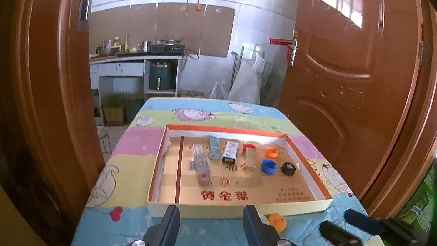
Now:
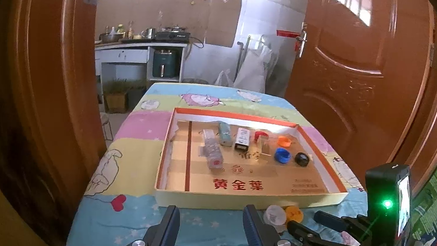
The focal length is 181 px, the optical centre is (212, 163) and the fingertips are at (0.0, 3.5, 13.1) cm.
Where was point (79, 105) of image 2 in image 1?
[78, 126]
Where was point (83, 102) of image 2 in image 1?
[82, 121]
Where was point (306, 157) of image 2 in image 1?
[292, 167]
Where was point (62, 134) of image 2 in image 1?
[64, 153]
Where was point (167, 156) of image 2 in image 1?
[159, 171]
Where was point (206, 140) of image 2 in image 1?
[195, 155]
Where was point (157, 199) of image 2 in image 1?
[150, 210]
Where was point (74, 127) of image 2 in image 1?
[74, 145]
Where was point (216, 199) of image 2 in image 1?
[203, 209]
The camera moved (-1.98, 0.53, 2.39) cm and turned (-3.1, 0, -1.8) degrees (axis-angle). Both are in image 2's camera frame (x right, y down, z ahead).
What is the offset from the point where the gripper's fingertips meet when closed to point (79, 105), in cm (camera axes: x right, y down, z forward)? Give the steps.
Match in image 1: (78, 126)
Lens distortion: too large to triangulate
Estimated depth ≈ 18.2 cm
Right of the camera ≈ -17.6 cm
Down from the camera ≈ -7.7 cm
From the fingertips = (right, down, depth) - fingertips = (-17.6, -7.7, 18.2) - (0.0, 3.5, 13.1) = (-17.6, -11.2, 5.1) cm
Between the fingers? no
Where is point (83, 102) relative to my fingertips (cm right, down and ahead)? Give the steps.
Match in image 1: (82, 121)
Lens distortion: too large to triangulate
Estimated depth ≈ 19.1 cm
Right of the camera ≈ -17.6 cm
Down from the camera ≈ -8.2 cm
From the fingertips = (right, down, depth) - fingertips = (-17.6, -8.2, 19.1) - (0.0, 3.5, 13.1) = (-17.6, -11.7, 6.0) cm
Between the fingers? no
